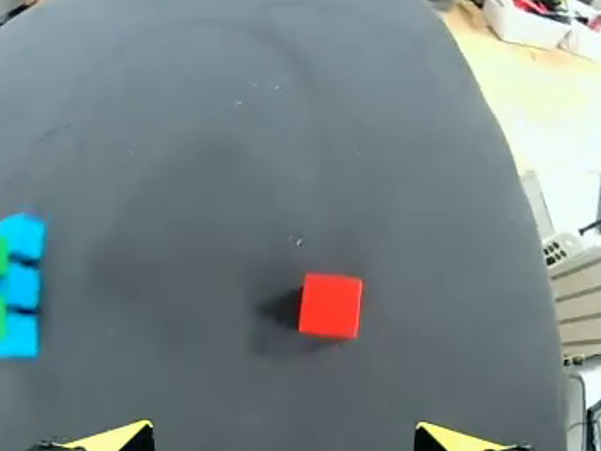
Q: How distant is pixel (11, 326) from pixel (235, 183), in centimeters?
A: Looks like 19.4 cm.
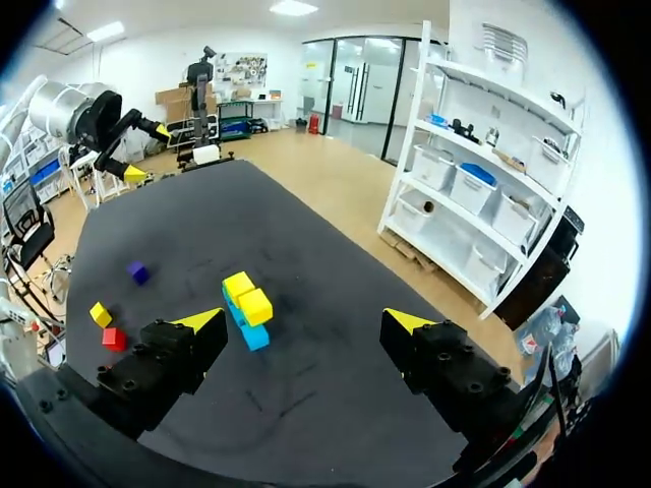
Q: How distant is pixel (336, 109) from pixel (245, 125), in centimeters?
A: Looks like 177.6 cm.
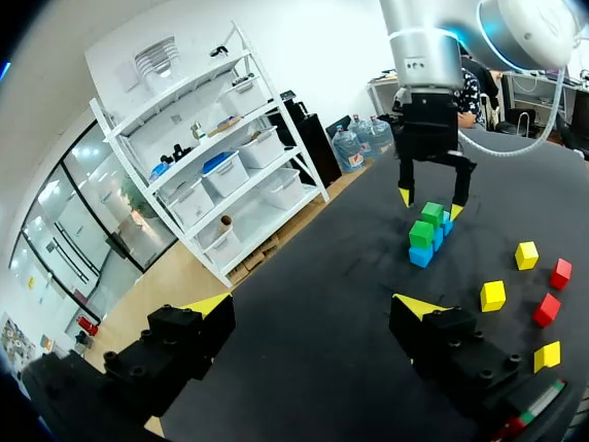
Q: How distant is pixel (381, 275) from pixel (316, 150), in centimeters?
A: Looks like 168.2 cm.
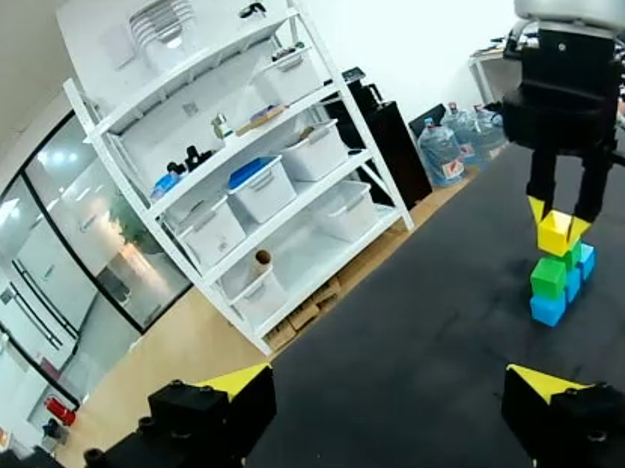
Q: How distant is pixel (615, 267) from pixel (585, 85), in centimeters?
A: Looks like 24.9 cm.
